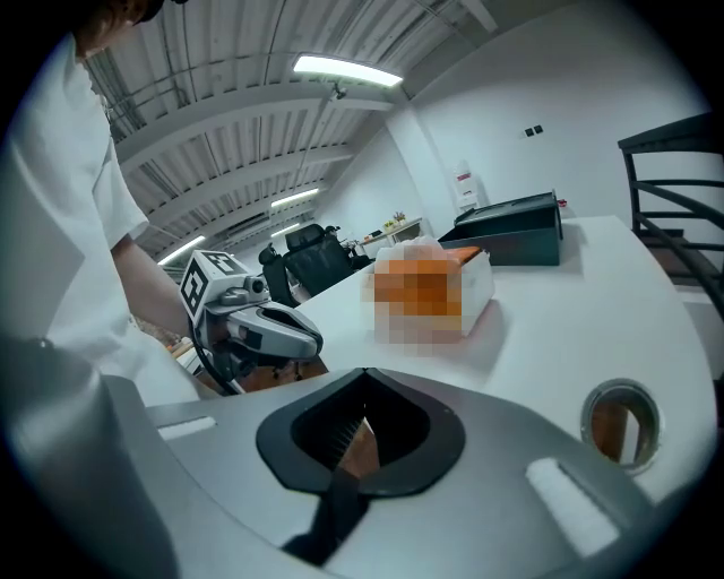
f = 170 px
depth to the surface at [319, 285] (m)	1.2
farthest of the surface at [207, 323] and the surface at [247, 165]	surface at [247, 165]
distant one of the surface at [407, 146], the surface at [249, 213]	surface at [249, 213]
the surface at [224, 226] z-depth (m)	3.6
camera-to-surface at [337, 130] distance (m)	2.6
